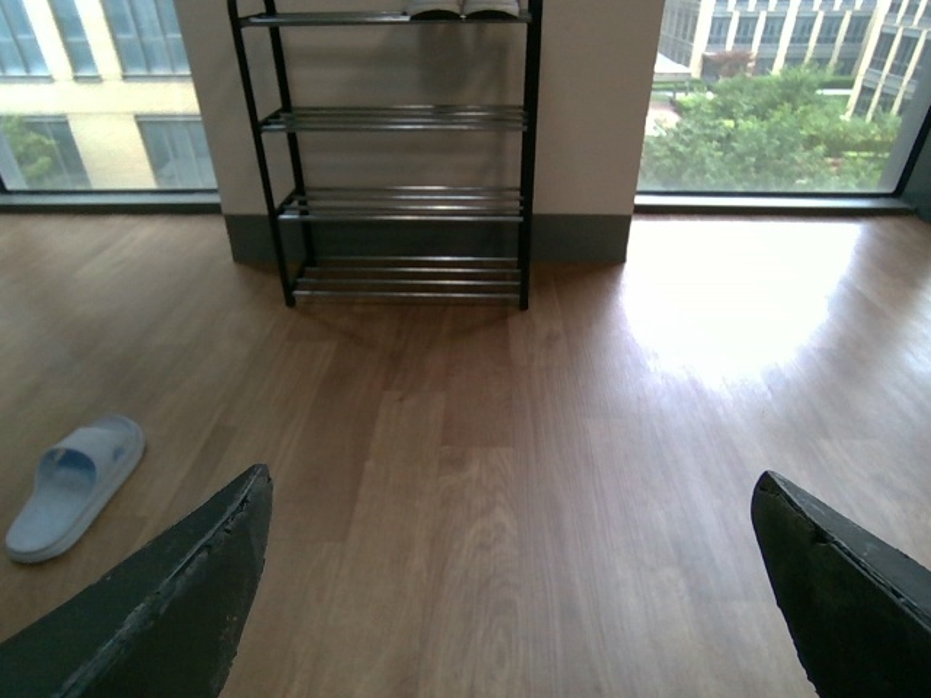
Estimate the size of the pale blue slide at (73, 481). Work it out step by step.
True size ~ 22.6 cm
Opposite edges: (11, 560), (124, 417)
Size in the image = sqrt((124 - 11)**2 + (560 - 417)**2) = 182 px
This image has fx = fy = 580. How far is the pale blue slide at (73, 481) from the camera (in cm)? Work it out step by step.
Depth = focal length * true size / size in the image = 580 * 22.6 / 182 = 72.0 cm
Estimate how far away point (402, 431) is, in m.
0.881
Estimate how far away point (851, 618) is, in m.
0.076
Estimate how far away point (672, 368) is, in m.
1.016
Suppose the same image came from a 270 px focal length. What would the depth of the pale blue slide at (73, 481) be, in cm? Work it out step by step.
Depth = focal length * true size / size in the image = 270 * 22.6 / 182 = 33.5 cm
